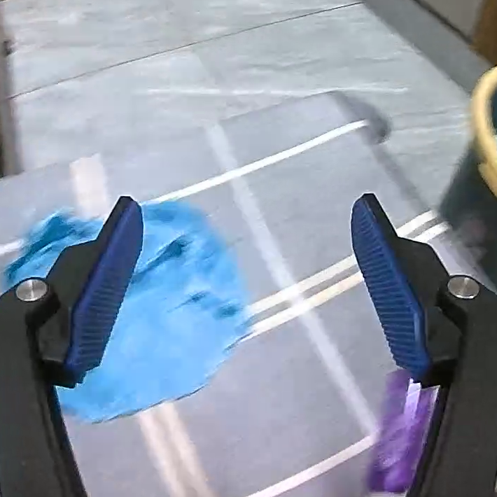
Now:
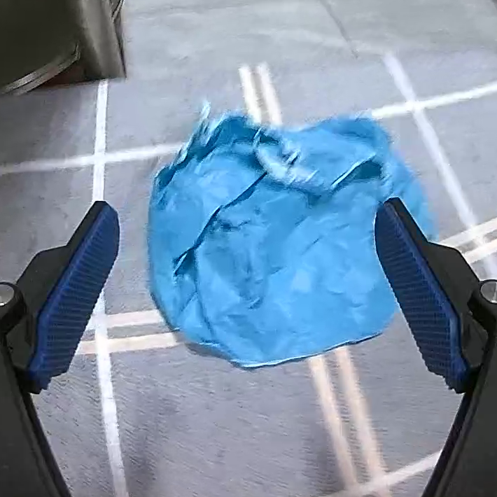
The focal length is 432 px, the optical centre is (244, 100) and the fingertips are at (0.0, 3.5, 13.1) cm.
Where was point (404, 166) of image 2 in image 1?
[217, 238]
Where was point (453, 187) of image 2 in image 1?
[270, 249]
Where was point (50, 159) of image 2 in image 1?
out of view
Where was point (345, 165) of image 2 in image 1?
[154, 248]
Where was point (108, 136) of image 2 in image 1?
out of view
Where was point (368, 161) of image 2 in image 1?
[174, 241]
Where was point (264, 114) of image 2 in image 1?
[92, 205]
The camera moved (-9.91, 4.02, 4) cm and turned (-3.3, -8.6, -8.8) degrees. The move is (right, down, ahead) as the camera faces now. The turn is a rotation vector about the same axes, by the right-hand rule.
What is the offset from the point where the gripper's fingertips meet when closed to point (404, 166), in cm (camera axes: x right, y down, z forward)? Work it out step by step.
Match in image 1: (217, 238)
Lens distortion: too large to triangulate
Depth ≈ 28.3 cm
Right of the camera ≈ 11.1 cm
Down from the camera ≈ 4.6 cm
Offset = (right, down, depth) - fingertips = (11.1, 4.6, 28.3) - (0.0, 3.5, 13.1) = (11.1, 1.1, 15.2) cm
Between the fingers? no
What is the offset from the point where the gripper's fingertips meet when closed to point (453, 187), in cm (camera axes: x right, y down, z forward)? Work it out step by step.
Match in image 1: (270, 249)
Lens distortion: too large to triangulate
Depth ≈ 28.1 cm
Right of the camera ≈ 15.1 cm
Down from the camera ≈ 6.3 cm
Offset = (right, down, depth) - fingertips = (15.1, 6.3, 28.1) - (0.0, 3.5, 13.1) = (15.1, 2.8, 15.0) cm
Between the fingers? no
